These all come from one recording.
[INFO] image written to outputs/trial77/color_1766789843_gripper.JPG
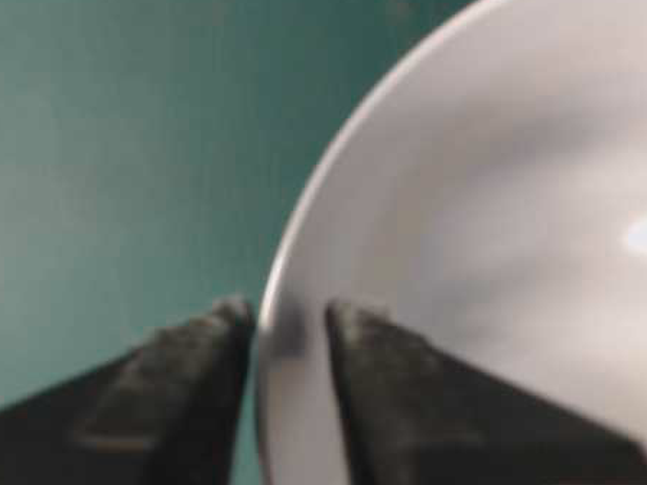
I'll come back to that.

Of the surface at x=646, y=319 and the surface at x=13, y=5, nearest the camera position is the surface at x=646, y=319.
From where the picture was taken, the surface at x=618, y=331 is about 0.199 m away.
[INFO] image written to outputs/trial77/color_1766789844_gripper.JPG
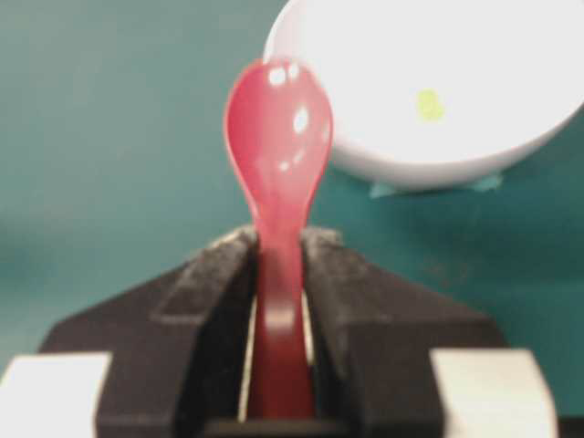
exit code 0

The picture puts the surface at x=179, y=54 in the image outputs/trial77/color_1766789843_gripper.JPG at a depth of 0.235 m.
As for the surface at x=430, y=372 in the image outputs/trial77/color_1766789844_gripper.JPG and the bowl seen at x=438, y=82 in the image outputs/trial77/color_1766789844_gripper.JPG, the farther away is the bowl seen at x=438, y=82 in the image outputs/trial77/color_1766789844_gripper.JPG.
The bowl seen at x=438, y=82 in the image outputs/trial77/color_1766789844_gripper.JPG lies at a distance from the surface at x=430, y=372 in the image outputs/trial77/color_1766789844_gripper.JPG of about 0.292 m.
